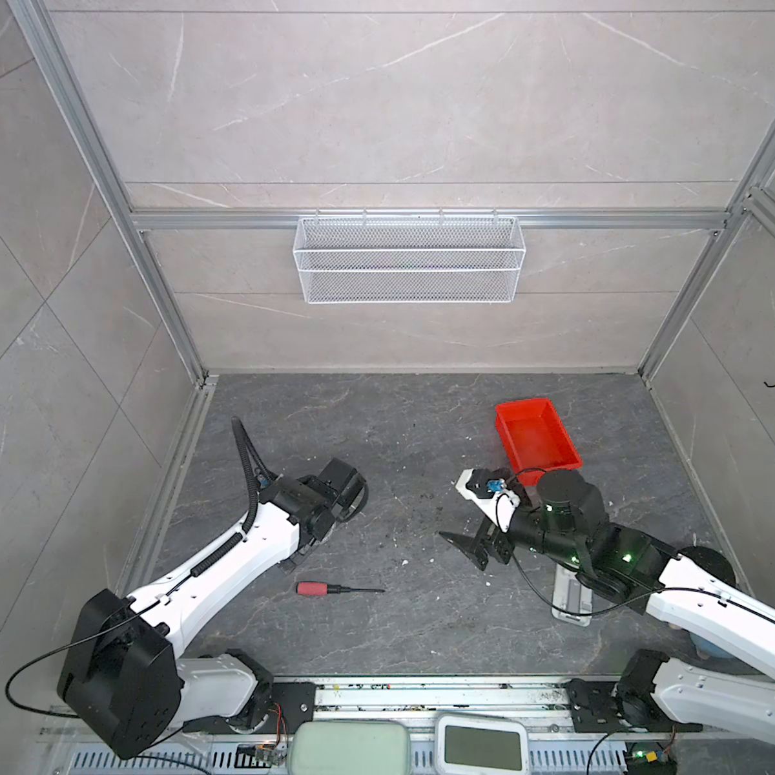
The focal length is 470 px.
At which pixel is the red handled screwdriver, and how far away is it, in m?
(303, 588), 0.858 m
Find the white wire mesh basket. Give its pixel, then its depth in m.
(466, 261), 0.912 m
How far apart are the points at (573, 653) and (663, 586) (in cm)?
38.1
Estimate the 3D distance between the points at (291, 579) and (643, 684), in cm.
59.3
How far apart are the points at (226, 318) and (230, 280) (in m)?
0.108
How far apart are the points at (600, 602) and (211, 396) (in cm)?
99.4
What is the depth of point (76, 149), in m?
0.814
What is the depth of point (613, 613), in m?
0.850
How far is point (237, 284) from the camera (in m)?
1.070
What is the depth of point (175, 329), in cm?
112.1
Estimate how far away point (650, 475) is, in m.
1.039
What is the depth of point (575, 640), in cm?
82.2
